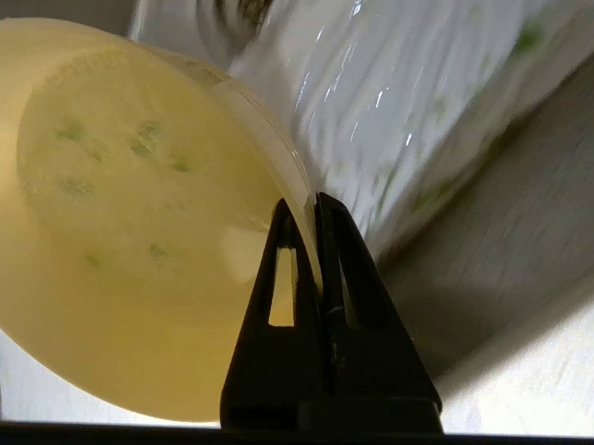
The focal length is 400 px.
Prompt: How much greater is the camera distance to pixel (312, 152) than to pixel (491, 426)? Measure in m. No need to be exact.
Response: 0.17 meters

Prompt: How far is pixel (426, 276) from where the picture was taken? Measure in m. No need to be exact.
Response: 0.44 meters

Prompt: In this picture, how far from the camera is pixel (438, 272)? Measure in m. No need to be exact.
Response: 0.44 meters

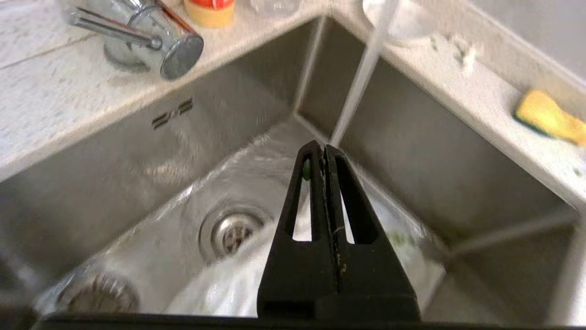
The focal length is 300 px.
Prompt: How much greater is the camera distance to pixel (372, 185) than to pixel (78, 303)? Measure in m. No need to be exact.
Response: 0.18 meters

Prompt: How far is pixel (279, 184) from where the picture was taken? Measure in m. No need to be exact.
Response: 0.53 meters

